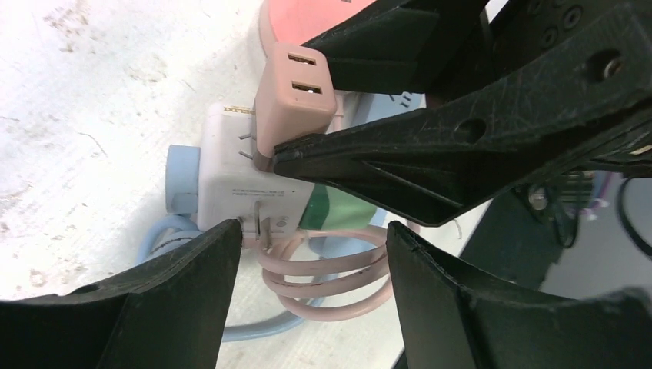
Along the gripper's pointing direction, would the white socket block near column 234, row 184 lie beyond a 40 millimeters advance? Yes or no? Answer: No
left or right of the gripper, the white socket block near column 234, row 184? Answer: Left
